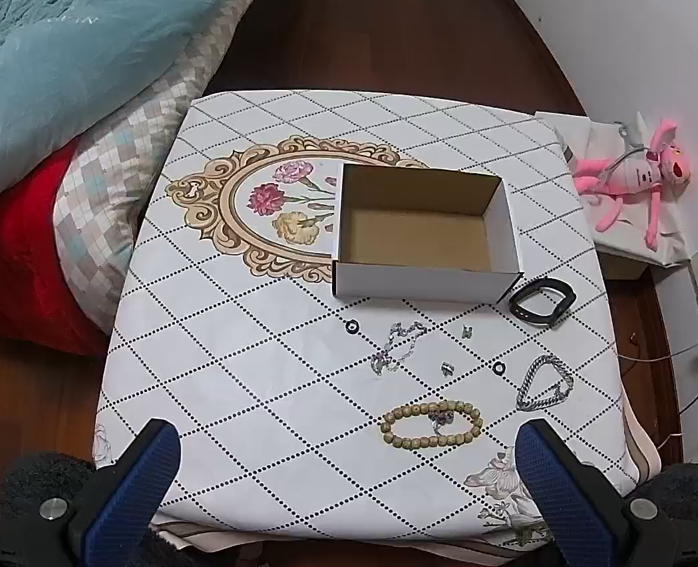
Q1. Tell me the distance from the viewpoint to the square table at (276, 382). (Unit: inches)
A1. Maybe 14.9 in.

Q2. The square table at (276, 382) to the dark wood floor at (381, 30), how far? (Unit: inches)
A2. Approximately 62.7 in.

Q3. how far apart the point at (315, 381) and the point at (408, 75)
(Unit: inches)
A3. Just about 50.1 in.

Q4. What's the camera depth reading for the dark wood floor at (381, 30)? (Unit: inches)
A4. 57.5 in.

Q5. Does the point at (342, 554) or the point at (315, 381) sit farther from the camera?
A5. The point at (342, 554) is further away.

